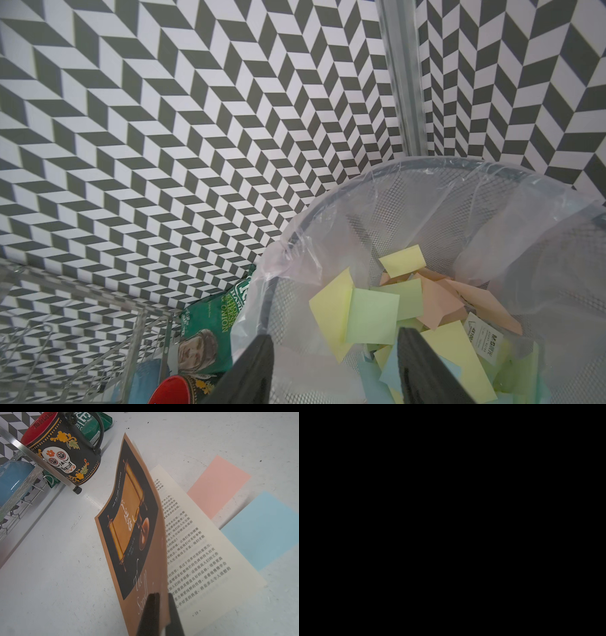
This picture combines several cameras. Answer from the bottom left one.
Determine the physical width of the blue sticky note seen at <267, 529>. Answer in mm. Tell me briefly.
Best guess: 67mm.
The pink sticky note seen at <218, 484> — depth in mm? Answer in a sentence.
I'd estimate 195mm.
